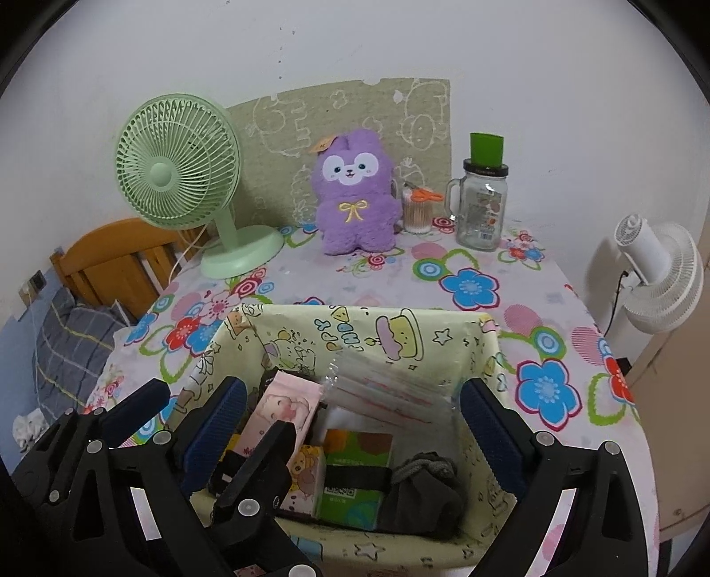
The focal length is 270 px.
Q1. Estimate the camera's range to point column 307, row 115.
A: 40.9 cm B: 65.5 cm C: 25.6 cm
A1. A

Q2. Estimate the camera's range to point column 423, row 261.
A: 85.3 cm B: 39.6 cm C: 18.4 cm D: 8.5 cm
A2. B

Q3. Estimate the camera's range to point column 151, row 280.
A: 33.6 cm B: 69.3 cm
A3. B

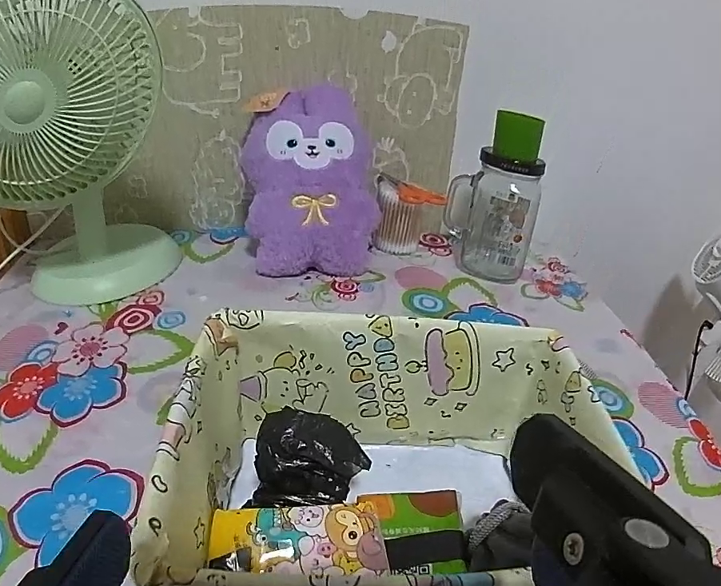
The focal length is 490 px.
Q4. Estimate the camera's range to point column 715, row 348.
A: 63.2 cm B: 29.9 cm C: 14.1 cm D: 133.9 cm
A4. A

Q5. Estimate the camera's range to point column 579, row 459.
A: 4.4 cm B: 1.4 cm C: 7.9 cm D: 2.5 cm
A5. C

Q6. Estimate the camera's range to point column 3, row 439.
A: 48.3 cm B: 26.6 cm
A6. B

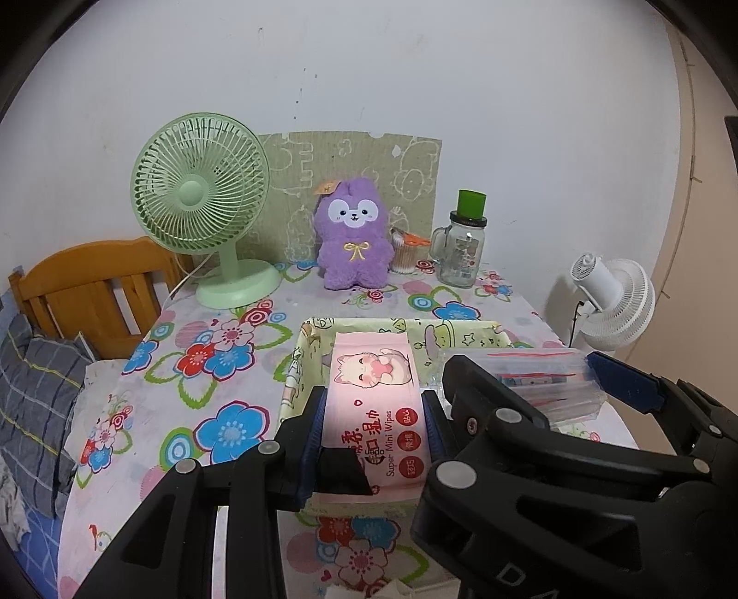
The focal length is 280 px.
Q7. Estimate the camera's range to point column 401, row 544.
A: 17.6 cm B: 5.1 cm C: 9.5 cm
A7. A

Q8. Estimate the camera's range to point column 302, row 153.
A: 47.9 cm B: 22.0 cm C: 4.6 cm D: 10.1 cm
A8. A

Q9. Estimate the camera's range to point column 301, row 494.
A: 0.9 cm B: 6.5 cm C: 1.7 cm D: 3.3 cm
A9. B

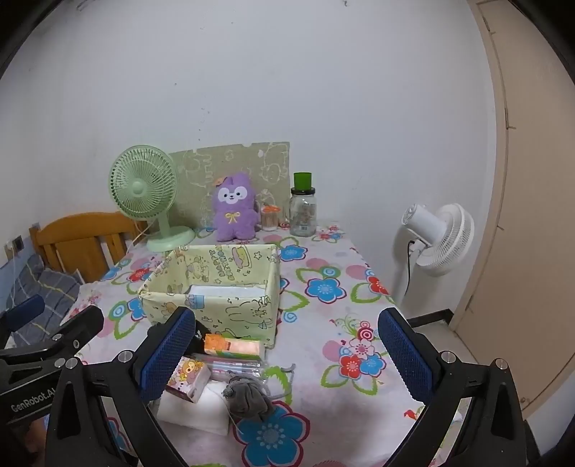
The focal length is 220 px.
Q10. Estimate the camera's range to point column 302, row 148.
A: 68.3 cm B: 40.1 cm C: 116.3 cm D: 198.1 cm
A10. A

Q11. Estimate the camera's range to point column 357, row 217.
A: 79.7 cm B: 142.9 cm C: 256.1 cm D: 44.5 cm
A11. A

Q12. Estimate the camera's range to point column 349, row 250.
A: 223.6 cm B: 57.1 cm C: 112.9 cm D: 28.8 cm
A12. B

